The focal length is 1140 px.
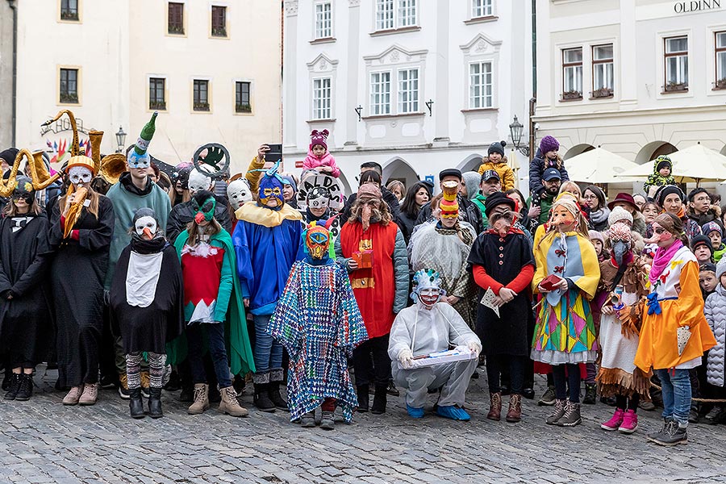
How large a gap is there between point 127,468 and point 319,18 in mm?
31251

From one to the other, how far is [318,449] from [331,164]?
431 centimetres

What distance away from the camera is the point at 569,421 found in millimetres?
9570

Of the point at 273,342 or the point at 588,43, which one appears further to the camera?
the point at 588,43

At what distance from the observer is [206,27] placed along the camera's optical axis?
4441 cm

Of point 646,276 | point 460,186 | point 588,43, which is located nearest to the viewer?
point 646,276

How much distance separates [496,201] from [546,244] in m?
0.61

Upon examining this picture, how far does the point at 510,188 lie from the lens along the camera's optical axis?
12.8m

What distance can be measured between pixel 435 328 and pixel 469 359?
0.42 meters

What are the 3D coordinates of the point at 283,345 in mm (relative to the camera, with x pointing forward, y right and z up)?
(10031, -698, -911)

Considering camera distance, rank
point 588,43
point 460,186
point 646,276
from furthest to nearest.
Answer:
point 588,43 → point 460,186 → point 646,276

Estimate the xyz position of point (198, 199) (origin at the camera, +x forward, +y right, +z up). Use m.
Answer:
(9.76, -1.41, 0.36)

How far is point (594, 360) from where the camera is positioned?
9.52 meters

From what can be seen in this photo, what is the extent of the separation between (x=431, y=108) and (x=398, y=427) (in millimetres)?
25921

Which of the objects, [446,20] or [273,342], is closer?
[273,342]

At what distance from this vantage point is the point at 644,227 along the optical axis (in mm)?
11758

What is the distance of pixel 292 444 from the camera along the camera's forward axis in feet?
28.1

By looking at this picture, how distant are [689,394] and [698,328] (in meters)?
0.52

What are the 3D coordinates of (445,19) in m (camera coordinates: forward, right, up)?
(34.31, 2.49, 6.68)

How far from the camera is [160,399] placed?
9.62m

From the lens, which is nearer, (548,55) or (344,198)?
(344,198)

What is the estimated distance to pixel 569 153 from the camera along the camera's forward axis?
31.5 meters

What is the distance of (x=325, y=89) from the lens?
3762 centimetres
